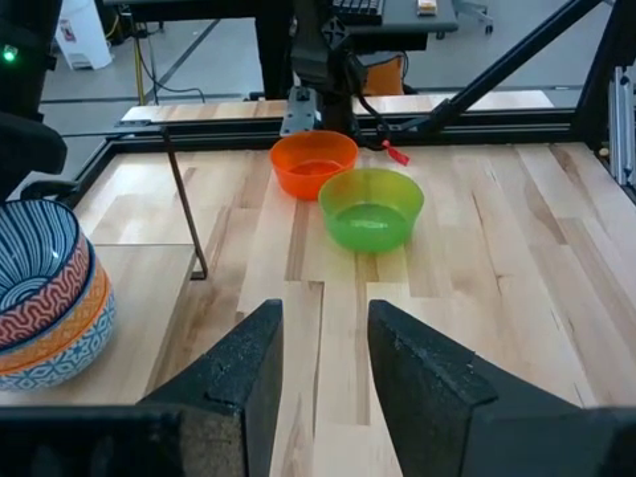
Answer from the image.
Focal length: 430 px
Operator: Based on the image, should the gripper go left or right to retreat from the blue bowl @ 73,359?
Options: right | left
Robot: right
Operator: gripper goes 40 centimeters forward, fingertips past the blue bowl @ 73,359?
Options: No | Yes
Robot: Yes
